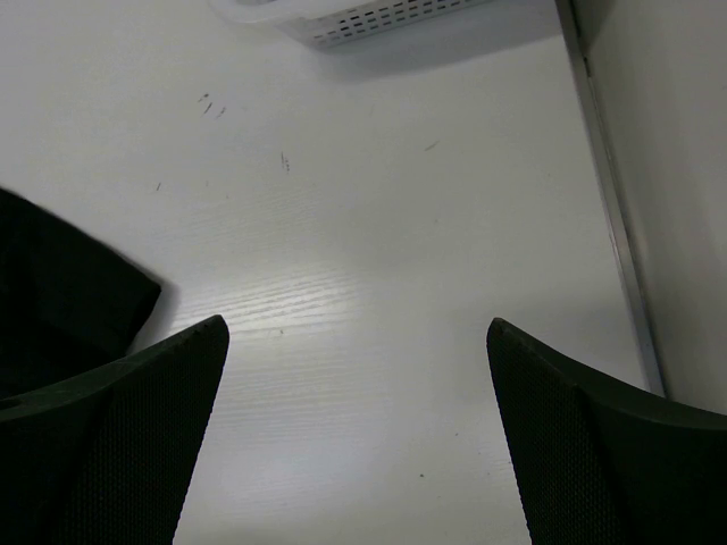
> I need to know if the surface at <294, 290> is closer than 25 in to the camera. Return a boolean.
true
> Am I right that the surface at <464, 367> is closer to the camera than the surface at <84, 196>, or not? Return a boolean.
true
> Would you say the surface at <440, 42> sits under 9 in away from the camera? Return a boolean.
false
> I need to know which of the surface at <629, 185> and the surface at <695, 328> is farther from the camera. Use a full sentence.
Comparing the surface at <695, 328> and the surface at <629, 185>, the more distant object is the surface at <629, 185>.
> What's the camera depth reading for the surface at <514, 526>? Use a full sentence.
The surface at <514, 526> is at a depth of 12.6 in.
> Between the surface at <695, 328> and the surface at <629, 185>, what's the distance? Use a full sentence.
The distance from the surface at <695, 328> to the surface at <629, 185> is 4.6 in.
